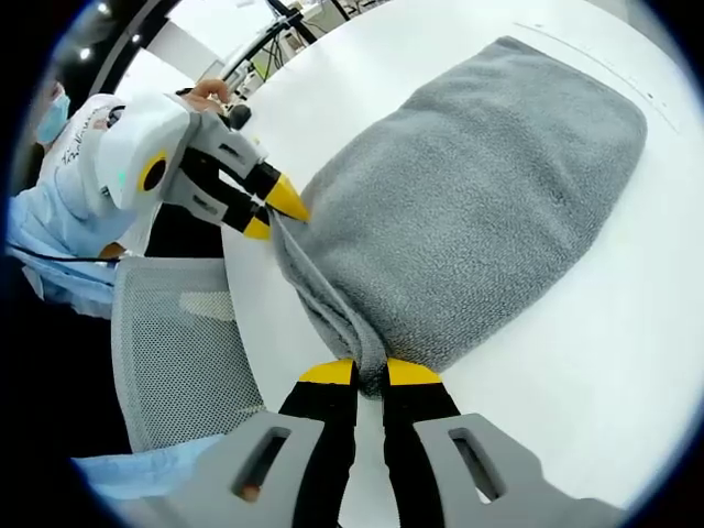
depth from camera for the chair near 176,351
It's about 0.193 m away.

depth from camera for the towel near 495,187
It's about 0.124 m away.

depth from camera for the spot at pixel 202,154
It's about 0.141 m away.

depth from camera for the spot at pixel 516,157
It's about 0.120 m away.

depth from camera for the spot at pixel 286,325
It's about 0.194 m away.

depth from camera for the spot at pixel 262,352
It's about 0.202 m away.

